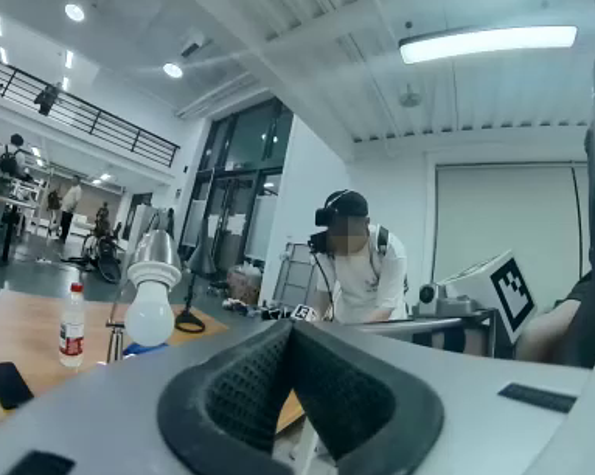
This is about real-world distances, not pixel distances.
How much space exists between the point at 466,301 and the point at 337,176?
3.24 meters

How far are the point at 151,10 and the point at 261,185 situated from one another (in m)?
3.65

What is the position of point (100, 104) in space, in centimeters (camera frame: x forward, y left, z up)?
(376.1, 445.4, 287.0)

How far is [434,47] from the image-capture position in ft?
3.58

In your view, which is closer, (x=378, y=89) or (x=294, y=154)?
(x=378, y=89)

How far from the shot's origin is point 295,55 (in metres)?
1.68

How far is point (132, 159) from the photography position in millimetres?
4713

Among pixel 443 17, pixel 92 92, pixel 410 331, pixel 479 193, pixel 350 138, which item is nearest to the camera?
pixel 410 331

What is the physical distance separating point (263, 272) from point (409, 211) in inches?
93.29

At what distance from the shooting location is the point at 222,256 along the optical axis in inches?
182.21

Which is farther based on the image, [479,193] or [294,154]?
[294,154]

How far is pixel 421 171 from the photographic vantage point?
267.0cm

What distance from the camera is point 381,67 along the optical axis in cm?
170.4

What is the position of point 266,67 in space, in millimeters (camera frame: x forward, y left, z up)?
(1669, 258, 1438)

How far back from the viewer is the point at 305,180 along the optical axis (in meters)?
3.52

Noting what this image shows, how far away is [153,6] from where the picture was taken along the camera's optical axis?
7.174 ft

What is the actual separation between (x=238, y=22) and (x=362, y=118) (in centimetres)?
175.8

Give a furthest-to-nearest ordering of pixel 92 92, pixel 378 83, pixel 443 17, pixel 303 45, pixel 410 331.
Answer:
pixel 92 92 → pixel 378 83 → pixel 303 45 → pixel 443 17 → pixel 410 331

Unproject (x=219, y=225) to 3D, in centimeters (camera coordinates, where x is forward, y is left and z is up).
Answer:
(483.0, 165.1, 23.0)

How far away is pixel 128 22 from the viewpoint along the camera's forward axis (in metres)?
2.40

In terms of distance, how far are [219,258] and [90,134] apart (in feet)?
13.41

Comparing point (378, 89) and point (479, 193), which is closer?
point (378, 89)

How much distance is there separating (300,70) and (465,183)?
7.364ft
